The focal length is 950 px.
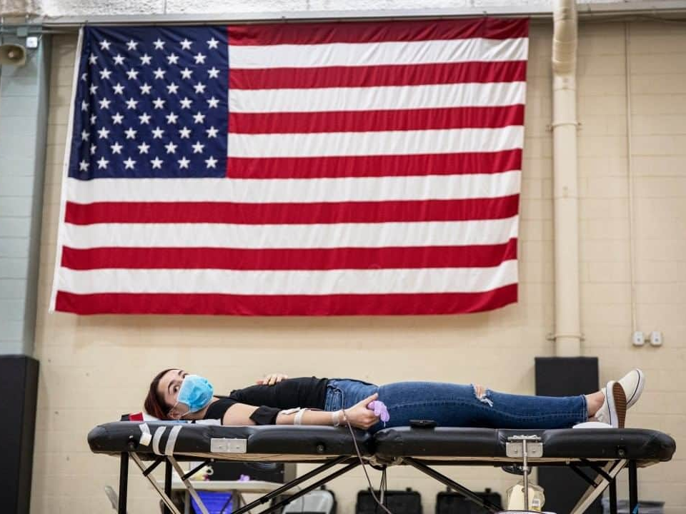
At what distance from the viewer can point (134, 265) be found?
6827 mm

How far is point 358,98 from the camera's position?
689cm

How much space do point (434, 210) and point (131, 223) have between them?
86.9 inches

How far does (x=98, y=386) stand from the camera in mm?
6854

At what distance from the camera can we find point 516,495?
5614 mm

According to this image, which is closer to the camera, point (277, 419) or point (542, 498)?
point (277, 419)

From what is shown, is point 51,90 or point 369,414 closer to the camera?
point 369,414

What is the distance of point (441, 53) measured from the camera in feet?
22.5

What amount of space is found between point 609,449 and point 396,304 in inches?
140

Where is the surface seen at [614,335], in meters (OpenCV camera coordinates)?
(1.90, 0.55, 6.61)

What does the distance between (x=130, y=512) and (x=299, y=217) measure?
2421mm

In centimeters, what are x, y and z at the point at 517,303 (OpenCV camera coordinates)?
(123, 33, 668)

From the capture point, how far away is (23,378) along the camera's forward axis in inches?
265

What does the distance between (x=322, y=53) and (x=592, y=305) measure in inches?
105

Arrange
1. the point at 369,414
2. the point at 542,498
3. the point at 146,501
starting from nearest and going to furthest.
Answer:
the point at 369,414 → the point at 542,498 → the point at 146,501

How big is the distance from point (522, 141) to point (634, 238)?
106cm

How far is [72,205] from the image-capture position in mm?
6920

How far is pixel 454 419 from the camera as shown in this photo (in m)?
3.53

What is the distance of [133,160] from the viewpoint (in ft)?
22.9

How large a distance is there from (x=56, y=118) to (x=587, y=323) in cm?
424

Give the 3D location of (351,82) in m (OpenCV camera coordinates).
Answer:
(0.06, -1.28, 6.92)

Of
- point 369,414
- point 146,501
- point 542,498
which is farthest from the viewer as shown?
point 146,501

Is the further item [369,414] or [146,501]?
[146,501]
